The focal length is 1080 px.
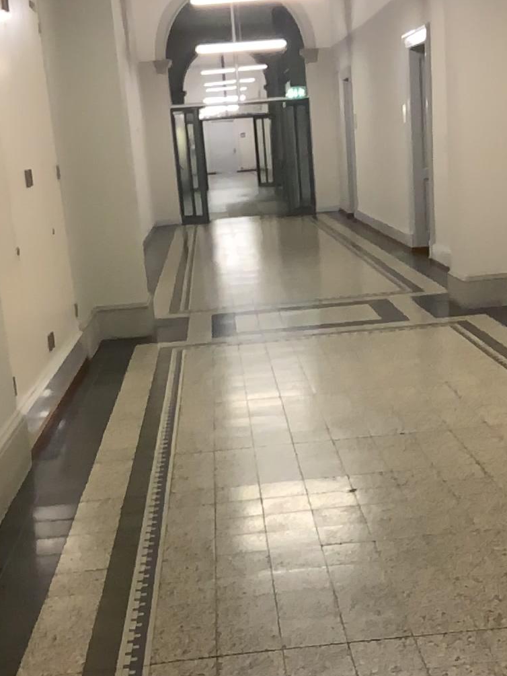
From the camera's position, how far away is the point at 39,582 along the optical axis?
149 inches

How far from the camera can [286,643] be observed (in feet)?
10.5

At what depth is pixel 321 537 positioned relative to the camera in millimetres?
3992

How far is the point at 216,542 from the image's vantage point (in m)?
4.03
